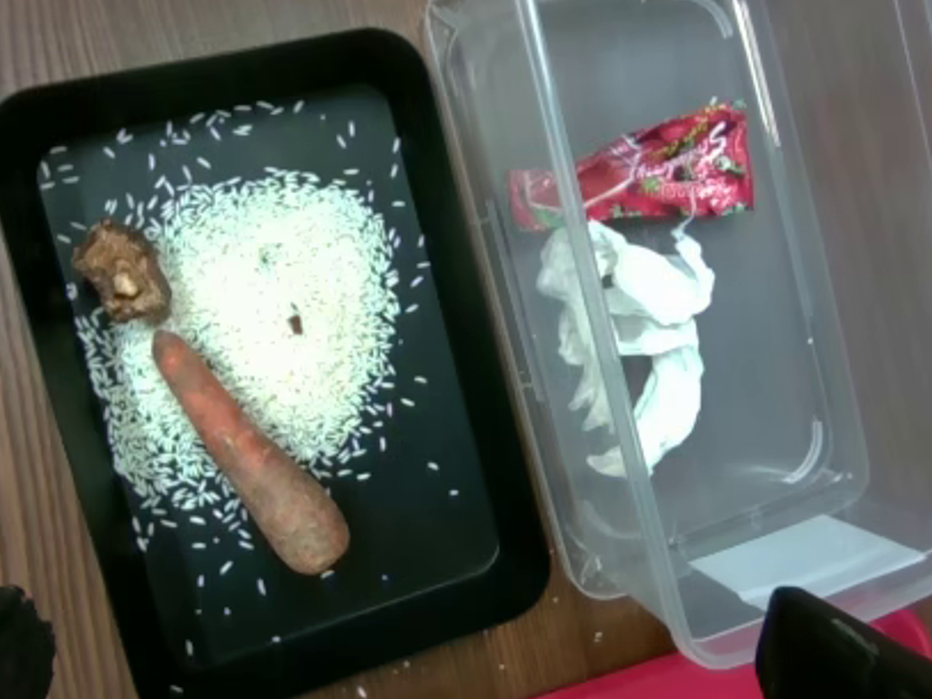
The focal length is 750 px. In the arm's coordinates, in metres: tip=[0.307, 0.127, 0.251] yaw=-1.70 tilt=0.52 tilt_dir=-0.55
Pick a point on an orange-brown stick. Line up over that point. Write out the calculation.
Orange-brown stick: at (289, 503)
Where the gripper would land: (277, 446)
Error right in the picture: about 0.005 m
Error up in the picture: about -0.024 m
Picture right, in the arm's axes = (cos(yaw), sin(yaw)) = (cos(-1.70), sin(-1.70)) = (-0.129, -0.992)
Picture up, in the arm's axes = (-sin(yaw), cos(yaw)) = (0.992, -0.129)
Move = error right * picture right + error up * picture up = 0.005 * (-0.129, -0.992) + (-0.024) * (0.992, -0.129) = (-0.024, -0.002) m
Target = tip + move = (0.307, 0.127) + (-0.024, -0.002) = (0.283, 0.125) m
Length of the move = sqrt((-0.024)^2 + (-0.002)^2) = 0.024 m
Already lined up (within 0.02 m)? 0.024 >= 0.02, so no
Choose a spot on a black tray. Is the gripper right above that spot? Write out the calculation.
Black tray: at (445, 564)
Where the gripper would land: (277, 446)
Error right in the picture: about 0.085 m
Error up in the picture: about -0.063 m
Picture right, in the arm's axes = (cos(yaw), sin(yaw)) = (cos(-1.70), sin(-1.70)) = (-0.129, -0.992)
Picture up, in the arm's axes = (-sin(yaw), cos(yaw)) = (0.992, -0.129)
Move = error right * picture right + error up * picture up = 0.085 * (-0.129, -0.992) + (-0.063) * (0.992, -0.129) = (-0.073, -0.076) m
Target = tip + move = (0.307, 0.127) + (-0.073, -0.076) = (0.234, 0.051) m
Length of the move = sqrt((-0.073)^2 + (-0.076)^2) = 0.105 m
Lined up (within 0.02 m)? 0.105 >= 0.02, so no
